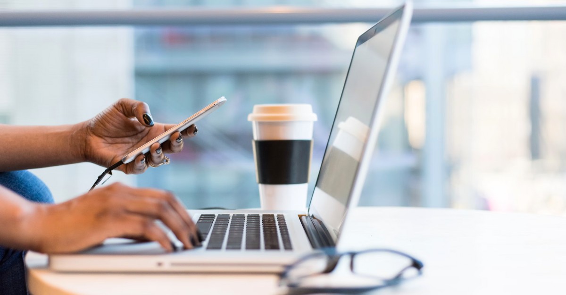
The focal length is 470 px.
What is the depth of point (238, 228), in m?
0.449
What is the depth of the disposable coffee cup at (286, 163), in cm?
77.2
